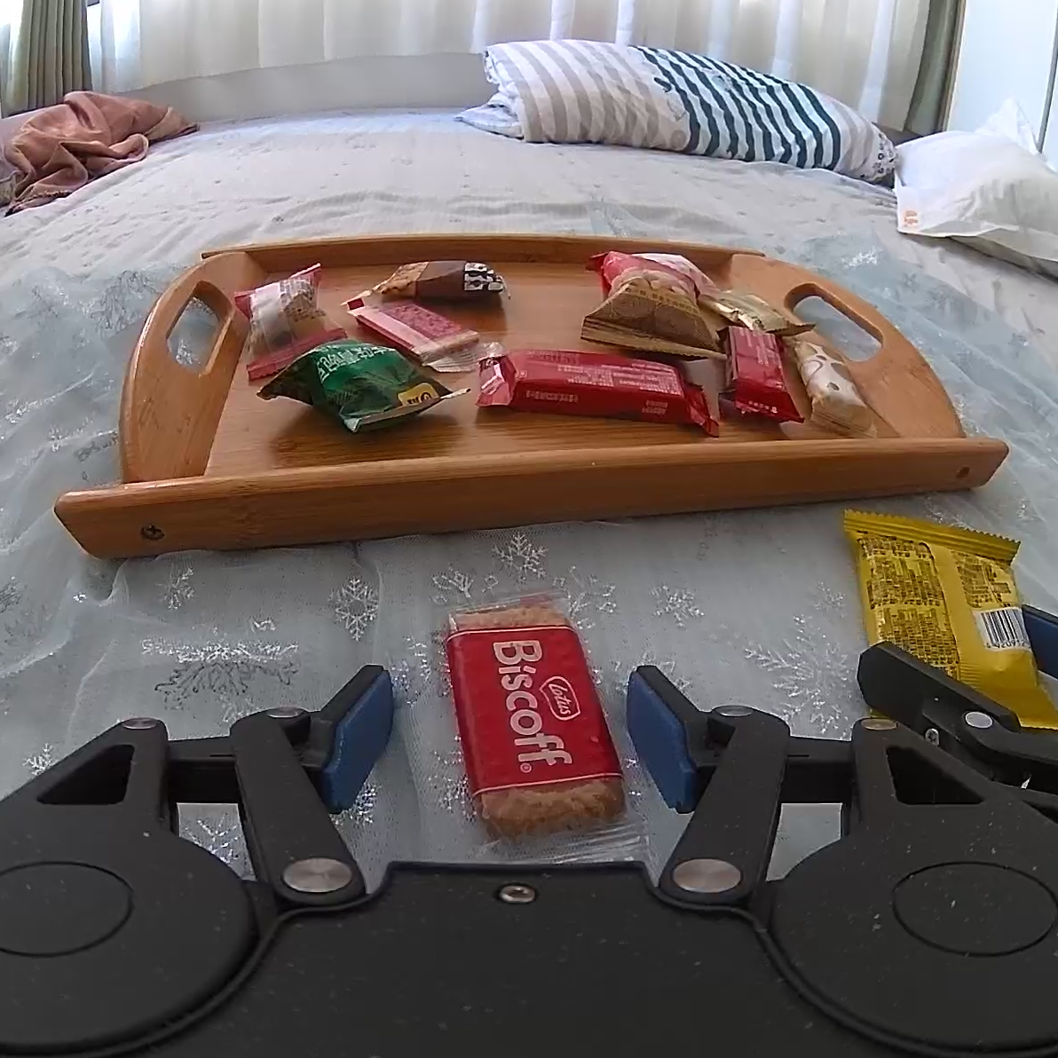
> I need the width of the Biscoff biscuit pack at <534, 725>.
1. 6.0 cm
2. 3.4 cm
2
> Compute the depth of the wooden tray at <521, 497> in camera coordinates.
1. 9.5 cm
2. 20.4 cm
2
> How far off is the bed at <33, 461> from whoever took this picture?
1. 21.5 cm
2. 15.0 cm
1
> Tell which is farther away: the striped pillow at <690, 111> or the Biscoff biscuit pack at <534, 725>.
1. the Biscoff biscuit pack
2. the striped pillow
2
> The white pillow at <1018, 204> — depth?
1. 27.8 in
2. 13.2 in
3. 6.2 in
1
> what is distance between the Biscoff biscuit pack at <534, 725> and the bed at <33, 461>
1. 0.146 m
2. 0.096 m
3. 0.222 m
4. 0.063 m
3
